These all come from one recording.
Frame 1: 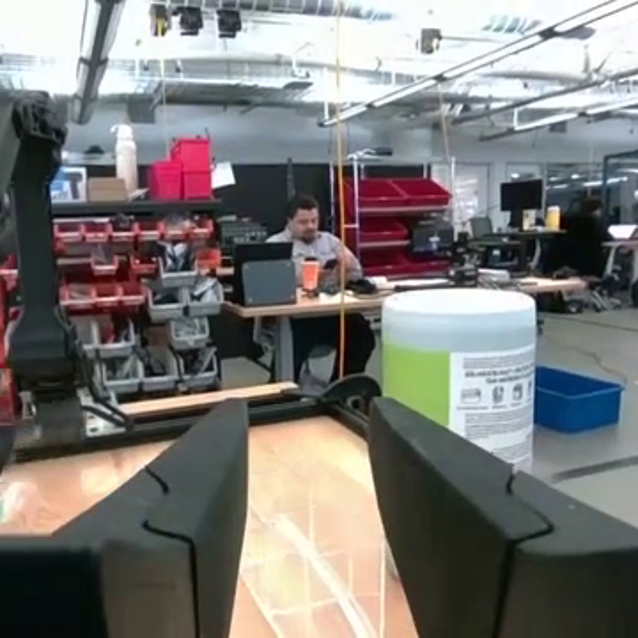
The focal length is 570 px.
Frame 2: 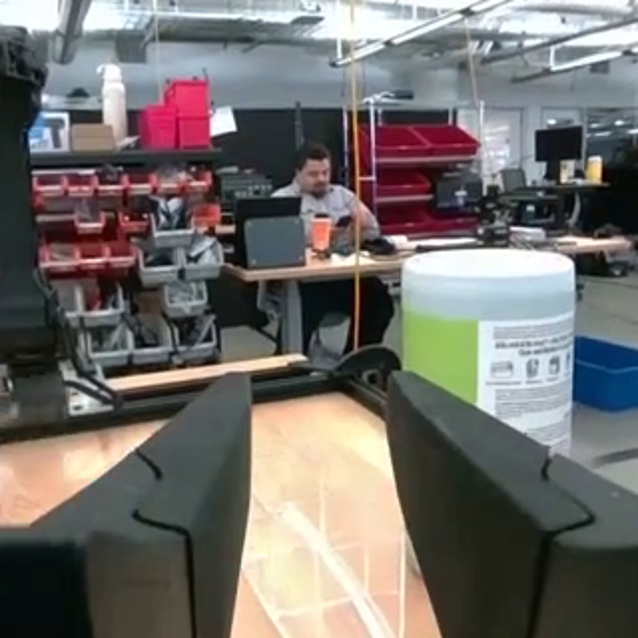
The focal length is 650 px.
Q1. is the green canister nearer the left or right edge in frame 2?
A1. right

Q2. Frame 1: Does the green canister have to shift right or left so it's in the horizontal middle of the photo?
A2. left

